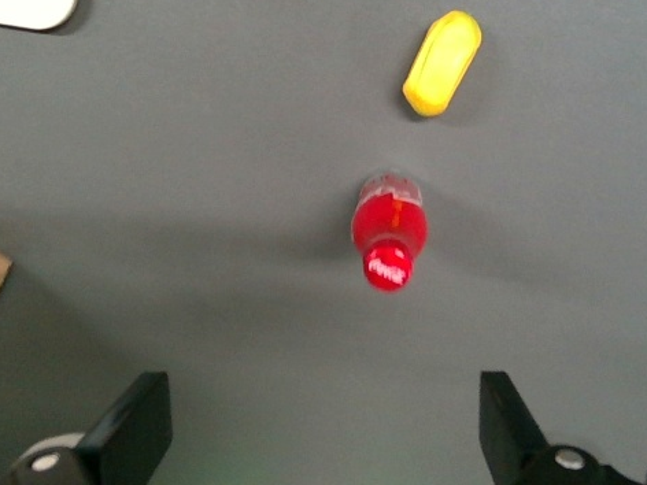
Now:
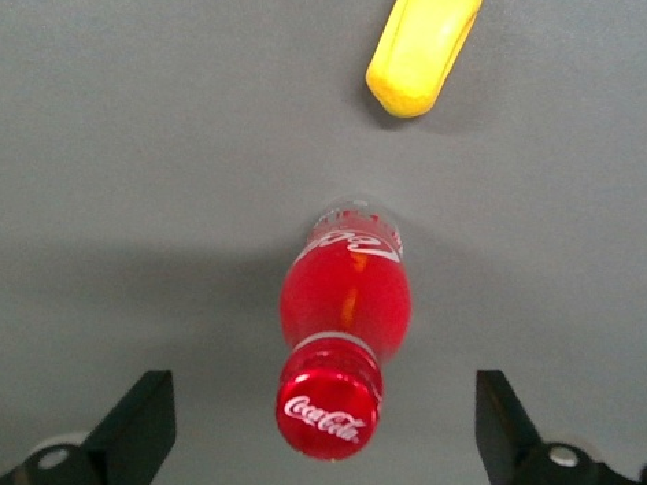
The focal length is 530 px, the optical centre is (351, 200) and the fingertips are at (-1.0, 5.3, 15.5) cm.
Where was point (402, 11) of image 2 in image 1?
[428, 50]
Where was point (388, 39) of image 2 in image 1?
[418, 67]
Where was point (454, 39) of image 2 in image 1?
[460, 69]
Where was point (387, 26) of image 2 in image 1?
[417, 58]
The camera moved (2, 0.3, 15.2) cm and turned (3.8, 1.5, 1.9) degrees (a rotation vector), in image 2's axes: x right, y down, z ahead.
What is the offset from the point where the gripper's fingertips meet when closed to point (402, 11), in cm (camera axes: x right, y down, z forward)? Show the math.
In image 1: (428, 50)
Lens distortion: small
Corrected for the turn = (428, 50) rotated by (-3.8, -1.5, -1.9) degrees = (408, 86)
Shift in y = 86 − 11 = 75 px
Pixels from centre = 86 − 200 = -114 px
Depth = (focal length × move down − pixels from centre × move ahead) ÷ shift = (530 × 0.3 − (-114) × 15.2) ÷ 75 = (159 − (-1732.8)) ÷ 75 = 1891.8 ÷ 75 = 25.2 cm
Right of the camera = (x − centre x) × depth ÷ focal length = (402 − 351) × 25.2 ÷ 530 = 2.4 cm
Down from the camera = (y − centre y) × depth ÷ focal length = (11 − 200) × 25.2 ÷ 530 = -9.0 cm
Offset = (right, down, depth) − fingertips = (2.4, -9.0, 25.2) − (-1.0, 5.3, 15.5) = (3.4, -14.3, 9.7) cm
Between the fingers? no
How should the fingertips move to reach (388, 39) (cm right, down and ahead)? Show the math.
In image 1: (418, 67)
Lens distortion: small
Corrected for the turn = (418, 67) rotated by (-3.8, -1.5, -1.9) degrees = (399, 102)
Shift in y = 102 − 39 = 63 px
Pixels from centre = 102 − 200 = -98 px
Depth = (focal length × move down − pixels from centre × move ahead) ÷ shift = (530 × 0.3 − (-98) × 15.2) ÷ 63 = (159 − (-1489.6)) ÷ 63 = 1648.6 ÷ 63 = 26.2 cm
Right of the camera = (x − centre x) × depth ÷ focal length = (388 − 351) × 26.2 ÷ 530 = 1.8 cm
Down from the camera = (y − centre y) × depth ÷ focal length = (39 − 200) × 26.2 ÷ 530 = -8.0 cm
Offset = (right, down, depth) − fingertips = (1.8, -8.0, 26.2) − (-1.0, 5.3, 15.5) = (2.8, -13.3, 10.7) cm
Between the fingers? no
